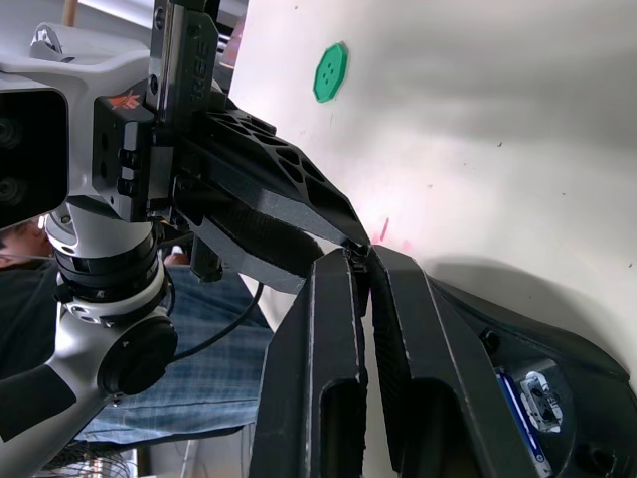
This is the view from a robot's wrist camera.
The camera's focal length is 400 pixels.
Along the camera's viewing axis, the point at (95, 335) is eleven inches out.
From the lens, the point at (576, 231) is about six inches away.
Measured point to point, the point at (332, 91) and the point at (420, 344) are eleven inches apart.
From the camera's viewpoint, the closer of the point at (442, 158) and the point at (332, 91) is the point at (442, 158).
From the lens, the point at (459, 206) is about seven inches away.
Checking the point at (420, 344) against the point at (13, 380), the farther from the camera turns out to be the point at (13, 380).
